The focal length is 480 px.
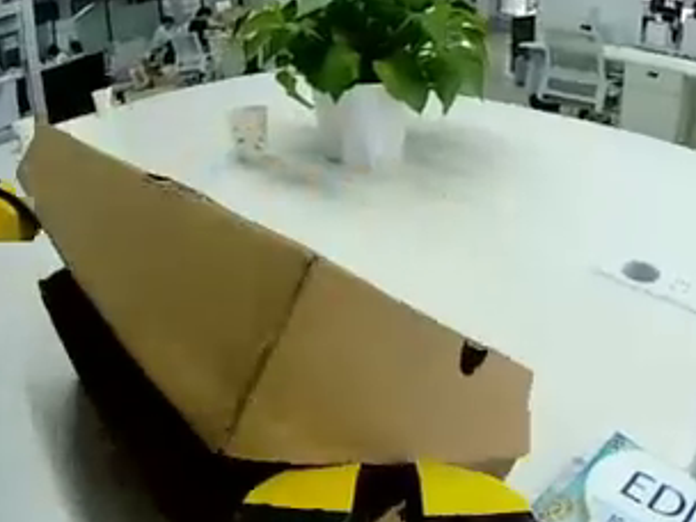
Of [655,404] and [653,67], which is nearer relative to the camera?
[655,404]

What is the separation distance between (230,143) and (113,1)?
20.702 feet

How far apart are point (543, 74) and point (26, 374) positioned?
137.52 inches

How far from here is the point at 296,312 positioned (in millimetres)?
86

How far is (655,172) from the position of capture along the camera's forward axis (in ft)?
2.20

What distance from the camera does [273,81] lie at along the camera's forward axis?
1.62 meters

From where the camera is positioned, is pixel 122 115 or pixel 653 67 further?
pixel 653 67

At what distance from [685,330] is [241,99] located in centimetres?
127.7

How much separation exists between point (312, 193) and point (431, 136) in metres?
0.34

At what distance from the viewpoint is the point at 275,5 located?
64.0 centimetres

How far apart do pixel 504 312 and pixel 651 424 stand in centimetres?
15.9

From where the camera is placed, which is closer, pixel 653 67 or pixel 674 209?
pixel 674 209

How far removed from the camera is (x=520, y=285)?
423mm

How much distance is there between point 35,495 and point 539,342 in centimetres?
37.9

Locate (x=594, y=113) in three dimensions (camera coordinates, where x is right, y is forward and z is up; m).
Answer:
(1.661, 2.865, 0.995)

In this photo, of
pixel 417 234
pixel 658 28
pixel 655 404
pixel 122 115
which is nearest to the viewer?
pixel 655 404

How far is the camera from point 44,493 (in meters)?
0.24

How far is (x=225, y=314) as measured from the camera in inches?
3.63

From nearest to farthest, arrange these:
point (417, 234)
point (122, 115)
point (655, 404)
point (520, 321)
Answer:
point (655, 404), point (520, 321), point (417, 234), point (122, 115)

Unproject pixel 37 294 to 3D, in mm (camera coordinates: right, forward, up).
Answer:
(-340, 450, -40)

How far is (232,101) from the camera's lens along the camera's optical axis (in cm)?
130.8

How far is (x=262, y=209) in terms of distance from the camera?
1.989 feet

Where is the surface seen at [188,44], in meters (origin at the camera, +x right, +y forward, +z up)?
(-1.944, 5.134, 2.538)
